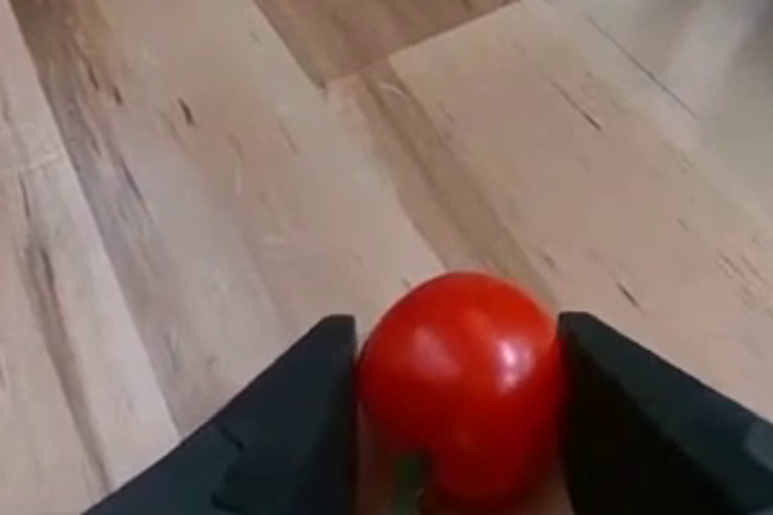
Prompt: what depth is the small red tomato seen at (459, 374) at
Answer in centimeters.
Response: 9.3

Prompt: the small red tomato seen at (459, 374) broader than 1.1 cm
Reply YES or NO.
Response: YES

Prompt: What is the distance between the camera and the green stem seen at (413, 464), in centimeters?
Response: 9.7

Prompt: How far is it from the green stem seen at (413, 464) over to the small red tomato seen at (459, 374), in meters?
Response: 0.013

